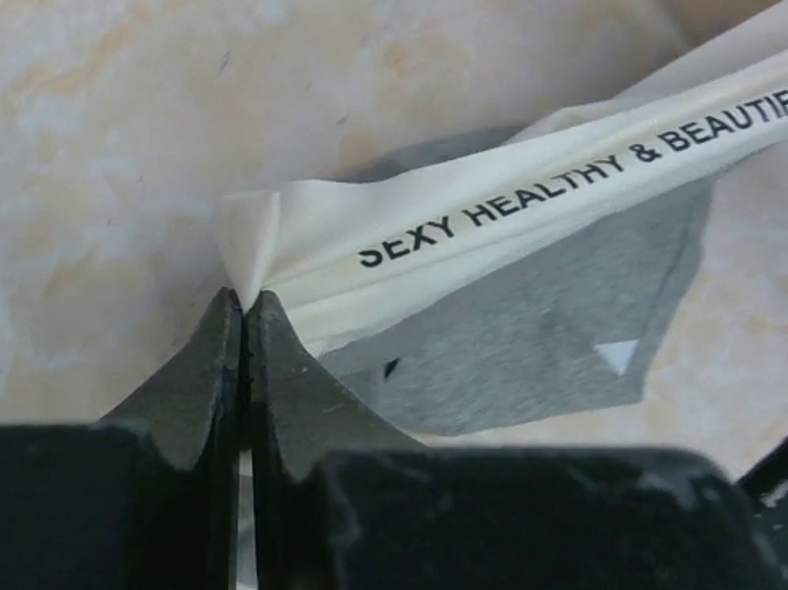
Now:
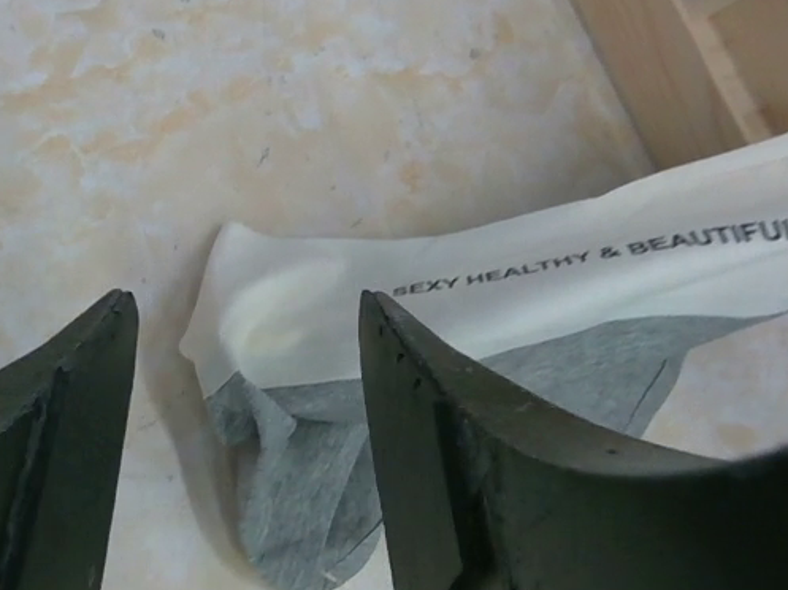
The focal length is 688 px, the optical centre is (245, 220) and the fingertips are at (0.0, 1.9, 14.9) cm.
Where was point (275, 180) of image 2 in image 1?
[241, 87]
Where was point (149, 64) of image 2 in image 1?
out of view
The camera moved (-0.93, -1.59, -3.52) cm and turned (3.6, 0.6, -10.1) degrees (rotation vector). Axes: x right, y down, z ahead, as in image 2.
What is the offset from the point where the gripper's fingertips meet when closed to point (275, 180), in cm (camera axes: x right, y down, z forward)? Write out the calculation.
Same point in image 1: (241, 87)
Lens distortion: small
Corrected for the turn = (241, 87) rotated by (-3.6, -0.6, 10.1) degrees = (253, 132)
Shift in y = 132 - 180 = -48 px
Pixels from centre = 132 - 220 = -88 px
Depth = (focal length × move down - pixels from centre × move ahead) / shift = (688 × (-1.59) - (-88) × (-3.52)) / (-48) = (-1093.92 - 309.76) / (-48) = -1403.68 / (-48) = 29.2 cm
Right of the camera = (x - centre x) × depth / focal length = (275 - 245) × 29.2 / 688 = 1.3 cm
Down from the camera = (y - centre y) × depth / focal length = (180 - 220) × 29.2 / 688 = -1.7 cm
From the fingertips = (right, down, depth) - fingertips = (1.3, -1.7, 29.2) - (0.0, 1.9, 14.9) = (1.3, -3.6, 14.3) cm
Would the fingertips close on that exact spot? no
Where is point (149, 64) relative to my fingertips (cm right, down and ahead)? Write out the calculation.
Same point in image 1: out of view, so can't triangulate
Depth ≈ 28.8 cm
Right of the camera = (x - centre x) × depth / focal length = (149 - 245) × 28.8 / 688 = -4.0 cm
Down from the camera = (y - centre y) × depth / focal length = (64 - 220) × 28.8 / 688 = -6.5 cm
From the fingertips = (right, down, depth) - fingertips = (-4.0, -6.5, 28.8) - (0.0, 1.9, 14.9) = (-4.0, -8.4, 13.9) cm
Would the fingertips close on that exact spot? no
